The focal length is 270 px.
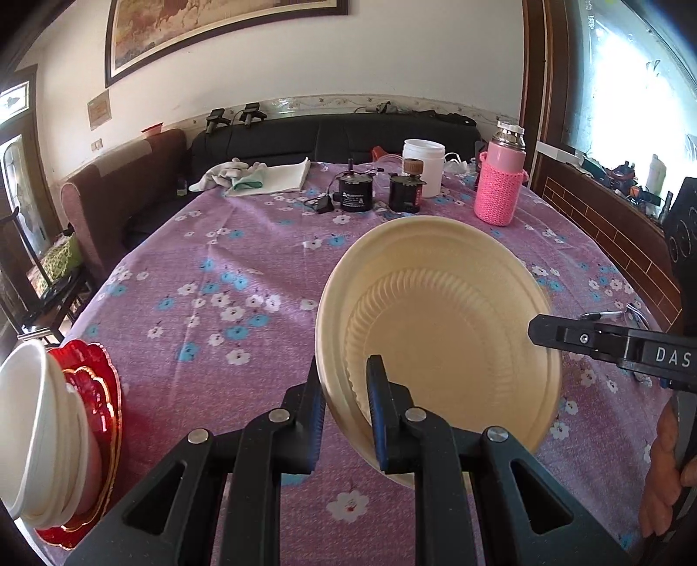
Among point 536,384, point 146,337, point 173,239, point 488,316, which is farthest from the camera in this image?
point 173,239

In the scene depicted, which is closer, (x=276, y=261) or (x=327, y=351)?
(x=327, y=351)

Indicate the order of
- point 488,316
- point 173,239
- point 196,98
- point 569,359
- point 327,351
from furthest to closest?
1. point 196,98
2. point 173,239
3. point 569,359
4. point 488,316
5. point 327,351

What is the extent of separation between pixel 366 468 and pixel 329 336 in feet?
0.365

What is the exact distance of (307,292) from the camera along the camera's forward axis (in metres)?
0.280

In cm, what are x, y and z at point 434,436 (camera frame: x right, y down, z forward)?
(2.5, 4.2, 6.7)

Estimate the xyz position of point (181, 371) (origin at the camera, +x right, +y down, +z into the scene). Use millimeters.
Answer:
(-152, 72, 204)

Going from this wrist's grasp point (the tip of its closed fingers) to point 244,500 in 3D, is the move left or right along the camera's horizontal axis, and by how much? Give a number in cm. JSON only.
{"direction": "left", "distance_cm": 2.3}

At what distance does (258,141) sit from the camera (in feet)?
4.280

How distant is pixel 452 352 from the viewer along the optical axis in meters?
0.158

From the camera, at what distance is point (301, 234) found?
373 millimetres

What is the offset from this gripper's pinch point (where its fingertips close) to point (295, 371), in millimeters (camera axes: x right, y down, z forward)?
(-43, 30, 82)

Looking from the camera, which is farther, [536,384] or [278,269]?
[278,269]

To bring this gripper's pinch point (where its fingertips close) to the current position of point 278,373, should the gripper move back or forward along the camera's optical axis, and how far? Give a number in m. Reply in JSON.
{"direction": "forward", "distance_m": 0.080}

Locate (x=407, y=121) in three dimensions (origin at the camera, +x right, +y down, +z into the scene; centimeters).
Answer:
(34.4, -98.1, 127.5)

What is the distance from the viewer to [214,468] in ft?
0.193

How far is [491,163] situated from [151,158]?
1668mm

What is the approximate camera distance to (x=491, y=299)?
16.1cm

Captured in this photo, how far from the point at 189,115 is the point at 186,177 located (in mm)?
526

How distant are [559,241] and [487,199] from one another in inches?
6.87

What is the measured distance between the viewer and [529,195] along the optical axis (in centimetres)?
55.7

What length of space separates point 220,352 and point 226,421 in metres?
0.070

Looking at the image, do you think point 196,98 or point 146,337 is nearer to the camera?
point 146,337

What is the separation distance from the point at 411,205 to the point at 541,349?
1.141ft

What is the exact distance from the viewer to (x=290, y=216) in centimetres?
42.9

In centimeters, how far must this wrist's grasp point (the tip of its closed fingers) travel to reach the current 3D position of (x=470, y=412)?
8.7

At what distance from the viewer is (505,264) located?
152 millimetres
